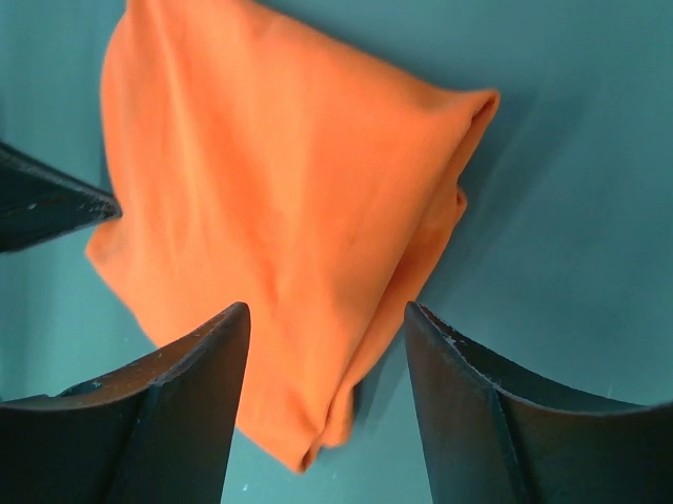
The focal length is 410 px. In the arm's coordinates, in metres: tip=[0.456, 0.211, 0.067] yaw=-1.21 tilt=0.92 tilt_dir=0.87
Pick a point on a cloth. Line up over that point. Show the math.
Cloth: at (284, 210)
Spot straight below the gripper: (350, 302)
Error right in the image ~ -0.034 m
Error up in the image ~ 0.036 m
Image right, in the arm's axes = (cos(yaw), sin(yaw)) = (cos(-1.21), sin(-1.21)) = (0.353, -0.936)
Image up, in the arm's axes = (-sin(yaw), cos(yaw)) = (0.936, 0.353)
Move = error right * image right + error up * image up = -0.034 * (0.353, -0.936) + 0.036 * (0.936, 0.353) = (0.022, 0.045) m
Goal = tip + move = (0.456, 0.211) + (0.022, 0.045) = (0.478, 0.256) m
Distance to move = sqrt(0.022**2 + 0.045**2) = 0.050 m
Lined up before the move (within 0.02 m)? 0.050 >= 0.02, so no
